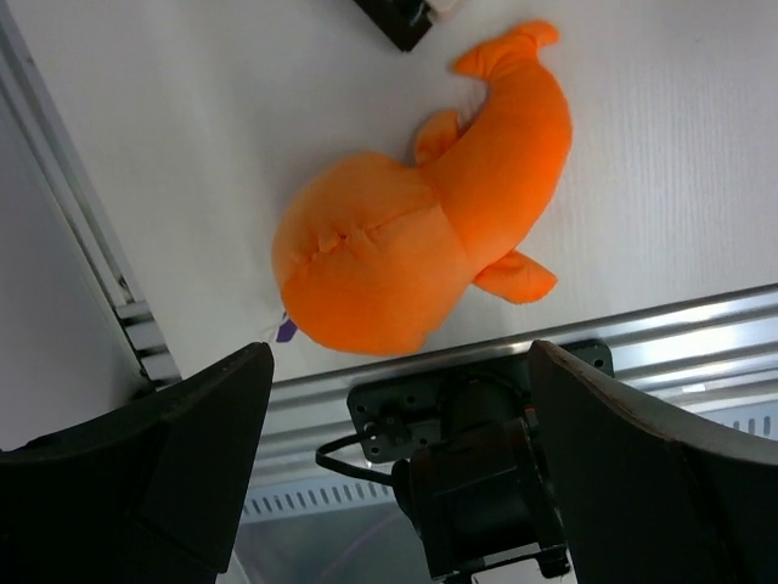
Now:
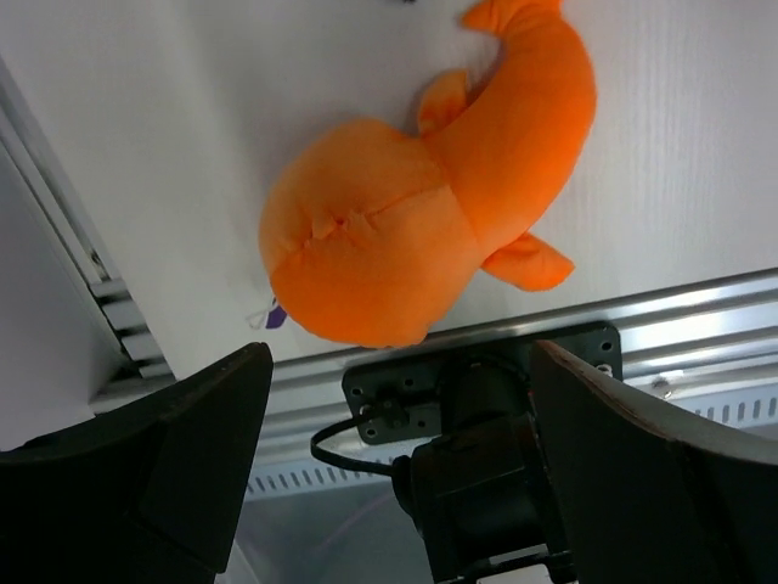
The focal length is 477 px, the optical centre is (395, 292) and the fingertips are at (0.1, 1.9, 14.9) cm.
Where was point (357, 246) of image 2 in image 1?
[358, 258]
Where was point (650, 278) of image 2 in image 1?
[637, 297]
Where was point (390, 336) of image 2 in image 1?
[389, 344]
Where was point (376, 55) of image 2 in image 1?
[378, 97]
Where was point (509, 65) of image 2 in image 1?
[493, 103]
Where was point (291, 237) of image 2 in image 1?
[299, 251]
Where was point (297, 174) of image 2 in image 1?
[306, 197]
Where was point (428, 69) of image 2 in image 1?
[424, 110]
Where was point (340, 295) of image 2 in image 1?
[343, 303]
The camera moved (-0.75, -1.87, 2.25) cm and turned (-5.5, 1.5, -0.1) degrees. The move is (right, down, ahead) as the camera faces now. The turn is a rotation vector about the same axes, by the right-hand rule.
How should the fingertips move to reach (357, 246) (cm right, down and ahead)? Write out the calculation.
Match in image 1: (358, 258)
Lens distortion: small
With the camera's turn undone = (358, 258) rotated by (5.5, -1.5, 0.1) degrees = (345, 211)
Disparity in y = 211 - 246 = -35 px
Pixels from centre = 211 - 292 = -81 px
Depth = (focal length * move down - pixels from centre * move ahead) / disparity = (477 * (-1.87) - (-81) * 2.25) / (-35) = (-891.99 - (-182.25)) / (-35) = -709.74 / (-35) = 20.3 cm
Right of the camera = (x - centre x) * depth / focal length = (357 - 395) * 20.3 / 477 = -1.6 cm
Down from the camera = (y - centre y) * depth / focal length = (246 - 292) * 20.3 / 477 = -2.0 cm
Offset = (right, down, depth) - fingertips = (-1.6, -2.0, 20.3) - (0.1, 1.9, 14.9) = (-1.7, -3.9, 5.4) cm
Would the fingertips close on that exact spot? no
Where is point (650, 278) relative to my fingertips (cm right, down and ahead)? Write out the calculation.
Match in image 1: (637, 297)
Lens distortion: small
With the camera's turn undone = (637, 297) rotated by (5.5, -1.5, 0.1) degrees = (622, 252)
Disparity in x = 622 - 650 = -28 px
Pixels from centre = 622 - 395 = 227 px
Depth = (focal length * move right - pixels from centre * move ahead) / disparity = (477 * (-0.75) - 227 * 2.25) / (-28) = (-357.75 - 510.75) / (-28) = -868.5 / (-28) = 31.0 cm
Right of the camera ≈ 16.8 cm
Down from the camera ≈ -1.0 cm
Offset = (right, down, depth) - fingertips = (16.8, -1.0, 31.0) - (0.1, 1.9, 14.9) = (16.7, -2.9, 16.1) cm
Would the fingertips close on that exact spot? no
